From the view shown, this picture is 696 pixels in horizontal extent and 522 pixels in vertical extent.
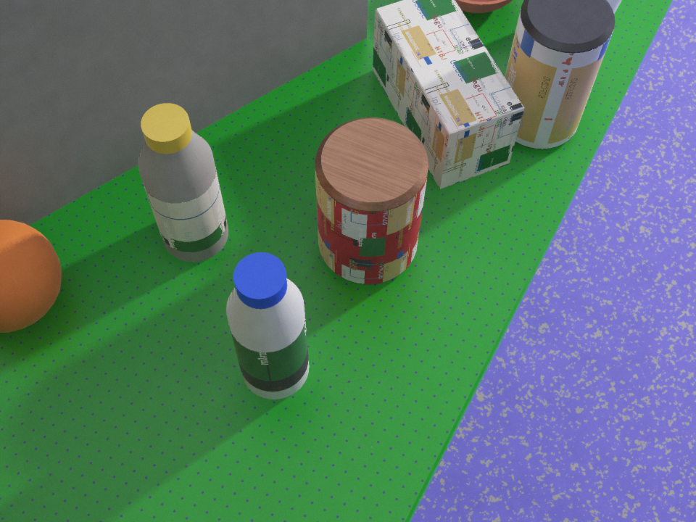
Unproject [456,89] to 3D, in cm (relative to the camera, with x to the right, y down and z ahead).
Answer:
(7.9, -12.5, 67.6)

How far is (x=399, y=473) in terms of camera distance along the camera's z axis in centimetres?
61.3

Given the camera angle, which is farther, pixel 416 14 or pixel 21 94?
pixel 416 14

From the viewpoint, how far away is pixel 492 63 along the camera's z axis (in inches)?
27.08

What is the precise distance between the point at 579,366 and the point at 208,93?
988 mm

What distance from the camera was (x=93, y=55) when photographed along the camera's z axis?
613 millimetres

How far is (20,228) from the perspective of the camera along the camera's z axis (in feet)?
2.06

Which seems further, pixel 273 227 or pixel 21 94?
pixel 273 227

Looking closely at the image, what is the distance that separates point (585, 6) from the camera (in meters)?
0.65

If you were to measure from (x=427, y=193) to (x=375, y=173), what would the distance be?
0.13 m

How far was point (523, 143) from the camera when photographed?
2.407ft

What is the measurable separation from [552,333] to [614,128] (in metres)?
0.45

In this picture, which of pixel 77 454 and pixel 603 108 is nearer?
pixel 77 454

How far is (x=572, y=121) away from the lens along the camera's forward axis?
712 millimetres

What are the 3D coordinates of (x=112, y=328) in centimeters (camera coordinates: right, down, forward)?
(-16.8, 4.8, 66.2)

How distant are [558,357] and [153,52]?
105.1 centimetres

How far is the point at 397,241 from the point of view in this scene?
63.1 centimetres
